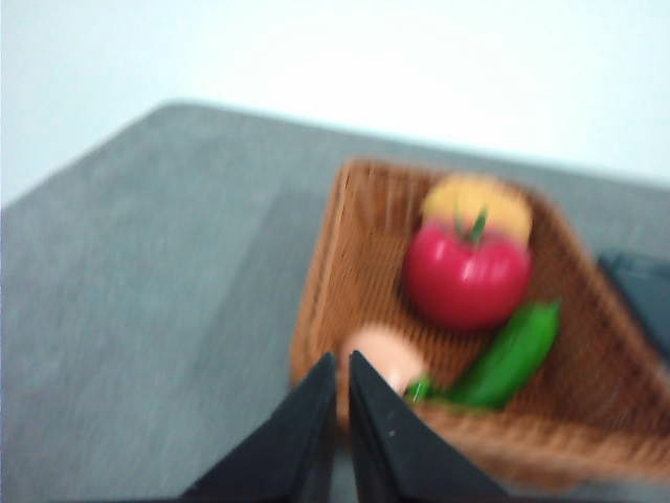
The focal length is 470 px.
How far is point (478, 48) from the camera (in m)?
0.654
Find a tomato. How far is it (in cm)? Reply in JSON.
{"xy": [466, 275], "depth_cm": 32.4}
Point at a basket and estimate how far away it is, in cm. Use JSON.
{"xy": [356, 263], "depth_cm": 38.6}
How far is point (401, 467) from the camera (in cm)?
7.3
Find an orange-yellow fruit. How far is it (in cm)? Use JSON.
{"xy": [476, 202], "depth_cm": 40.2}
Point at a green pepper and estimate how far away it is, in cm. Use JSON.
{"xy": [510, 353], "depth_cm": 29.1}
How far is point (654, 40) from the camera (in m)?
0.632
